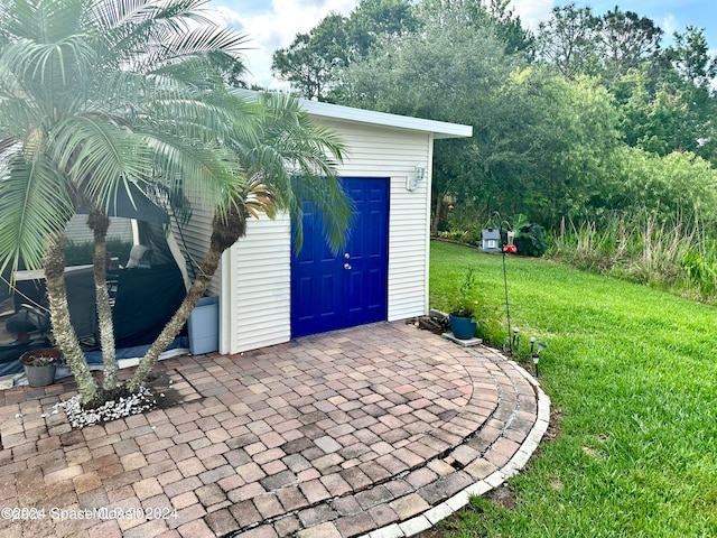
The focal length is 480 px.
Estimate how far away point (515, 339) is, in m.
5.750
